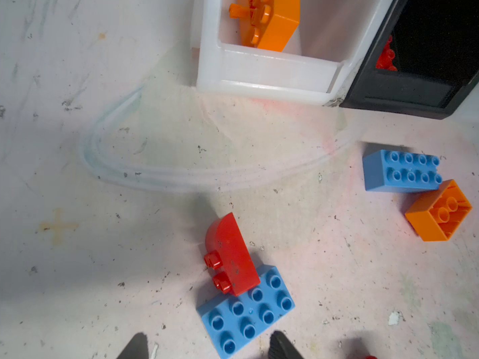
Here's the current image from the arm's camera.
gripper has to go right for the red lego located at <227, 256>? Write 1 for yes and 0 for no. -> 1
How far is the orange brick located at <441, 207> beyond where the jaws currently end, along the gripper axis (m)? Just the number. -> 0.125
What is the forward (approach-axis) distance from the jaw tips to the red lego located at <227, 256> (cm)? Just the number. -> 5.4
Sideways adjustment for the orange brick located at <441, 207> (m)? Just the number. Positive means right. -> 0.218
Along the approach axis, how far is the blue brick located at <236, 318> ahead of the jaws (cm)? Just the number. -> 4.3
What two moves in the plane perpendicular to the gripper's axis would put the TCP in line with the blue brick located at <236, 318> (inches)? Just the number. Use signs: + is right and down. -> 0.8, 1.8
